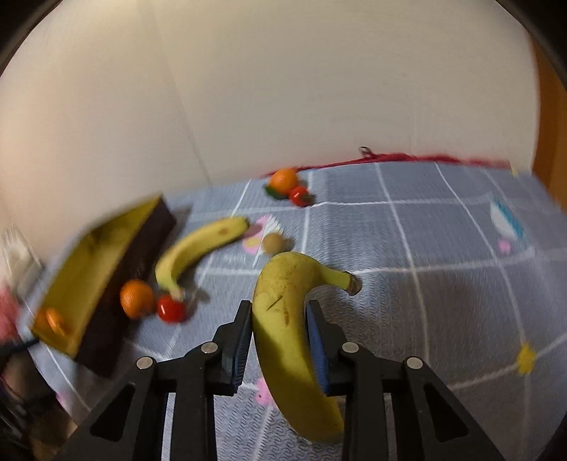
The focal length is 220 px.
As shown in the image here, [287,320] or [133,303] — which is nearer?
[287,320]

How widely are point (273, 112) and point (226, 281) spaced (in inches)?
11.04

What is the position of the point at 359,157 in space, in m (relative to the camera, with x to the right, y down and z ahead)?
(0.142, -0.158, 0.342)

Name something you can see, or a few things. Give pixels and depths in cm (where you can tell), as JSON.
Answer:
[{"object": "gold tin", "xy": [89, 270]}, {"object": "banana", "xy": [284, 301], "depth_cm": 10.9}]

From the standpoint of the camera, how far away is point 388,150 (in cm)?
31.9

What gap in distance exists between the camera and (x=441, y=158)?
0.29m

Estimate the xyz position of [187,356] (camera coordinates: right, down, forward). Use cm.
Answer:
(-3.4, 4.1, 7.0)

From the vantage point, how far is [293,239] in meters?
0.24

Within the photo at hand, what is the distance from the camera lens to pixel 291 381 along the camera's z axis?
0.280ft

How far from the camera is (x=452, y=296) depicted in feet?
0.46

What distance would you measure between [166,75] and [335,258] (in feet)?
1.41

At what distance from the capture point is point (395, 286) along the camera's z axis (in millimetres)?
168

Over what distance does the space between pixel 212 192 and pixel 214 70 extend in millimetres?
227

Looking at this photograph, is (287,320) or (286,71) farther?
(286,71)

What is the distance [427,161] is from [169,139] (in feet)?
1.63

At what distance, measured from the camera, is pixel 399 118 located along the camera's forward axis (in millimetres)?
273

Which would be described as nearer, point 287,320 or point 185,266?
point 287,320

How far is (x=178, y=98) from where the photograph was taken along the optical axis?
307mm
